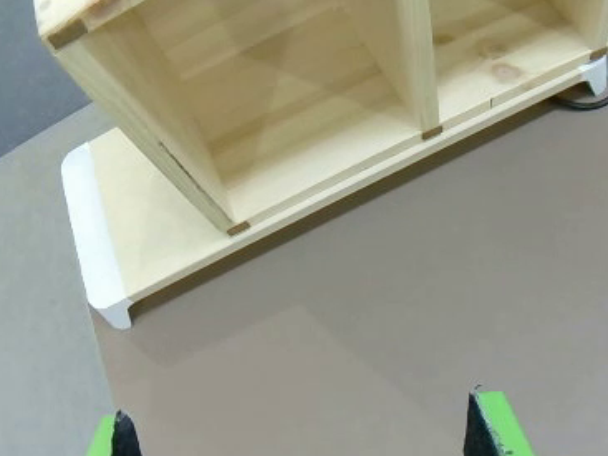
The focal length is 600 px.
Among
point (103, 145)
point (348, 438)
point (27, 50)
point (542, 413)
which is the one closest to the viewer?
point (542, 413)

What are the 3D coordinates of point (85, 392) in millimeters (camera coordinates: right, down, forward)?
(-446, 329, 1134)

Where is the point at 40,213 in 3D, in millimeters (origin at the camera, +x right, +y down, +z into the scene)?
(-625, -37, 1335)

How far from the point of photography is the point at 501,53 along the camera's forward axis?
1.701 feet

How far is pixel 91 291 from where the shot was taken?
1.814 ft

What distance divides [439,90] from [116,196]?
0.33 metres

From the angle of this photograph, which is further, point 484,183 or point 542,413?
point 484,183

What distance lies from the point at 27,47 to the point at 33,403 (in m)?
1.11

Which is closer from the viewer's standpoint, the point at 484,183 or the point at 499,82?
the point at 499,82

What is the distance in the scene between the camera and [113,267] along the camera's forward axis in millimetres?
560

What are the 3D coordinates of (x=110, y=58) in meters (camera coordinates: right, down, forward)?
(-0.116, -0.101, 0.337)

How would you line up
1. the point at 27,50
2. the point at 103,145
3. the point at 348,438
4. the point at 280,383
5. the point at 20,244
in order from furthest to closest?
1. the point at 27,50
2. the point at 20,244
3. the point at 103,145
4. the point at 280,383
5. the point at 348,438

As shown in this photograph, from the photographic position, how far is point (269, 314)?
1.818ft

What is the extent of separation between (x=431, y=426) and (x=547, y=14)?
0.40m

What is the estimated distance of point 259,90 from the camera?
22.53 inches

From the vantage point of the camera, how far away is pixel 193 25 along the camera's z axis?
0.54 meters

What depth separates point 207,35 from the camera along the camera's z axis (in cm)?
56.1

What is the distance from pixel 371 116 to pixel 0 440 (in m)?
1.10

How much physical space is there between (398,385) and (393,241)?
0.13 meters

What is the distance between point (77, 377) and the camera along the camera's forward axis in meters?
1.15

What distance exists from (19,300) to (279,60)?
0.98 m

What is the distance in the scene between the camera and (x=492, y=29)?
1.743ft
